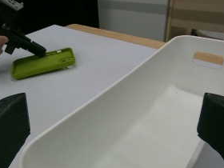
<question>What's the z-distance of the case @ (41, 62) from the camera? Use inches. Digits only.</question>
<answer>16.1</answer>
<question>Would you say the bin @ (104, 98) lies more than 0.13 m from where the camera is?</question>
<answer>yes</answer>
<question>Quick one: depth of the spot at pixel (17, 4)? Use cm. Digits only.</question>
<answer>36.9</answer>
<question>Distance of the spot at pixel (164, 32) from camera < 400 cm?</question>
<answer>yes</answer>
